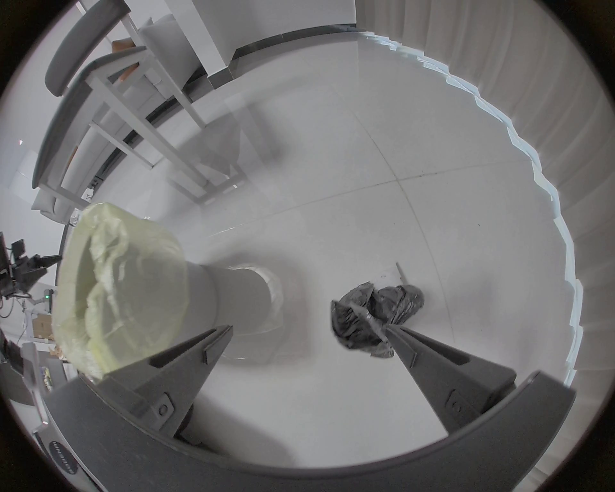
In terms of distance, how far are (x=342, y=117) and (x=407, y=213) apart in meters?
0.341

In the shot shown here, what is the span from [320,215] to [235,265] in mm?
209

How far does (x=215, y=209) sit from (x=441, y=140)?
0.648m

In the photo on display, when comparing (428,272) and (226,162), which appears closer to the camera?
(428,272)

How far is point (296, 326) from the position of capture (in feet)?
0.935

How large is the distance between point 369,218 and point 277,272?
0.686 feet

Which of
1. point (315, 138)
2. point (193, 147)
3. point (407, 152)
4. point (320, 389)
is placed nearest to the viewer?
point (320, 389)

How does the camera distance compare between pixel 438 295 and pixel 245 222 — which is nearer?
pixel 438 295

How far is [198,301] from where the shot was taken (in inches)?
10.26

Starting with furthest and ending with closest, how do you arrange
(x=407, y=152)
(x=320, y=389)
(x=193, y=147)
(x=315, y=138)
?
(x=193, y=147) → (x=315, y=138) → (x=407, y=152) → (x=320, y=389)

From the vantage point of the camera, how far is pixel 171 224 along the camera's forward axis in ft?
1.366

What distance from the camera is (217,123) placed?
0.527 meters

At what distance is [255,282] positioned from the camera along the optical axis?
0.321 meters

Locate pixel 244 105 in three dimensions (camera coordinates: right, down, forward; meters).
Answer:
(-0.259, -0.580, 0.529)

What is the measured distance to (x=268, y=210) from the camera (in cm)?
35.9

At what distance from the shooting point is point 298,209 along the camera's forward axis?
346 millimetres

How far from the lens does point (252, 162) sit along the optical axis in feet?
1.351

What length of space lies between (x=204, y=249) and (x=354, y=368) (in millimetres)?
412

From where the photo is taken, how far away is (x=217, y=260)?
350mm

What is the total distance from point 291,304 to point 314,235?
0.454 feet

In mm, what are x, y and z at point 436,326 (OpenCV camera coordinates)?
(235, 146, 237)

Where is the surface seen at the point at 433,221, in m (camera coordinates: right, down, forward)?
(0.258, -0.052, 0.287)

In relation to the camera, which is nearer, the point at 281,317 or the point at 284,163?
the point at 281,317
